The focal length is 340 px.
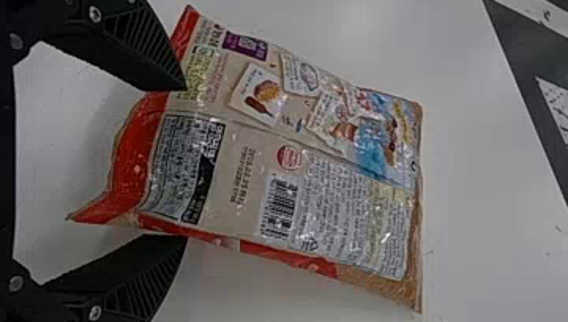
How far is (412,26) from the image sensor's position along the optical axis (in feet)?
1.47

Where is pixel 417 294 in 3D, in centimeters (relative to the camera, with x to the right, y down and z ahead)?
(9.3, 9.3, 23.2)

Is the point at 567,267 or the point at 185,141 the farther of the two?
the point at 567,267

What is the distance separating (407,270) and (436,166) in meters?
0.14

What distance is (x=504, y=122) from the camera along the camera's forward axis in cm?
41.3

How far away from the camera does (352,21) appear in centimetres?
39.9

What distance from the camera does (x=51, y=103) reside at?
8.78 inches

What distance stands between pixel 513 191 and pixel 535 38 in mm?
3074

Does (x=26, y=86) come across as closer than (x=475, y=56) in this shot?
Yes

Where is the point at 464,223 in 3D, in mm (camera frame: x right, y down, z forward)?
(165, 57, 302)

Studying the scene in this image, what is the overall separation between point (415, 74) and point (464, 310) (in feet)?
0.84

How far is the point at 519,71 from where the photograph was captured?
2231 millimetres

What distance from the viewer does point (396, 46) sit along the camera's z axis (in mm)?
408

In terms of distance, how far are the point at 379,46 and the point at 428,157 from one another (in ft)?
0.48

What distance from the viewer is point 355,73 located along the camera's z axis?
352 millimetres

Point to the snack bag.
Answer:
(278, 163)

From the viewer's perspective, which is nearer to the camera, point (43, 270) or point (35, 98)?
point (43, 270)

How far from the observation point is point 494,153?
0.37m
